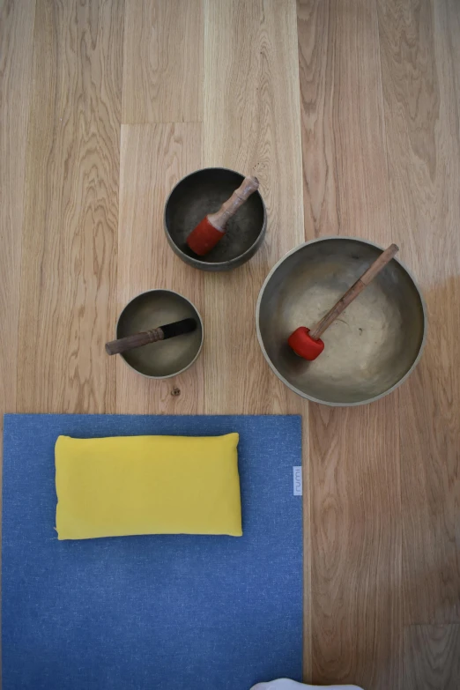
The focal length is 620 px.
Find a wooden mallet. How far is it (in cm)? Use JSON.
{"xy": [313, 335], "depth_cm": 117.9}
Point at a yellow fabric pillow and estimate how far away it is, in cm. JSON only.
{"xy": [147, 486], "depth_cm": 125.3}
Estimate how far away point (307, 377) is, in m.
1.229
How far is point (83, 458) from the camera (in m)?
1.266
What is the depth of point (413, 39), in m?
1.401
